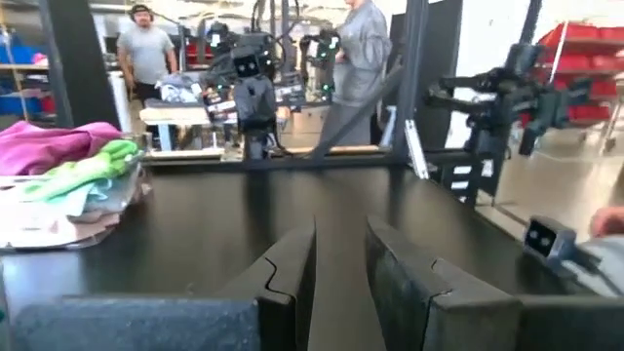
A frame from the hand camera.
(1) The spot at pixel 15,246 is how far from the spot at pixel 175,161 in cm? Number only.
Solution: 37.4
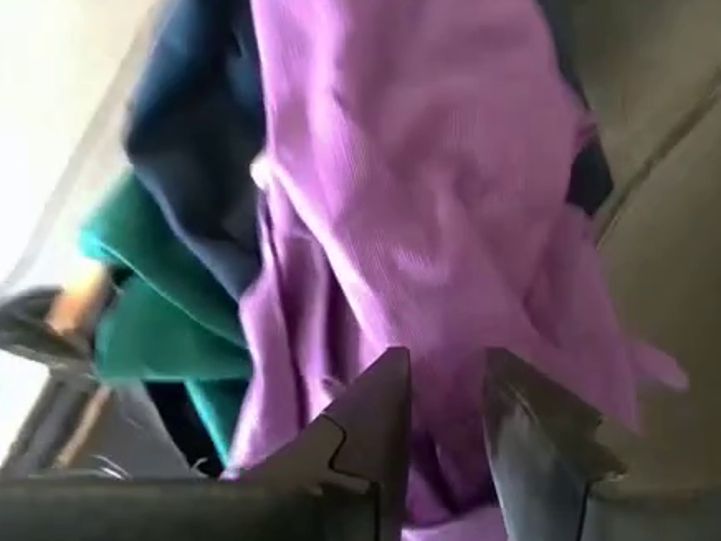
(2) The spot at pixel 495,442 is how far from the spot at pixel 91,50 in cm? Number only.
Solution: 29.1
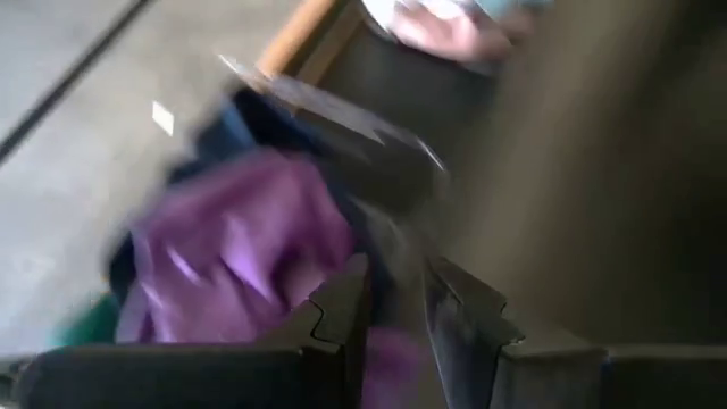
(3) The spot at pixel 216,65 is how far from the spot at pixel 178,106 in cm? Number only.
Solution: 21.9
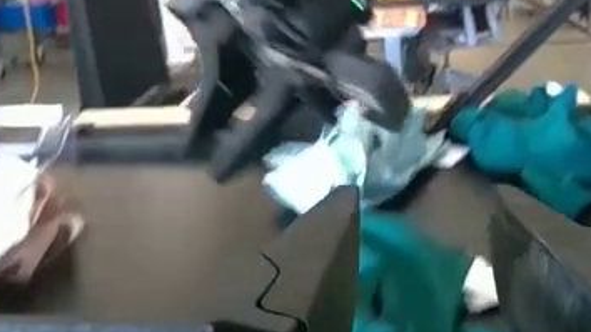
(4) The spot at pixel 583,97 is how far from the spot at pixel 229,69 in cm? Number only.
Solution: 53.5
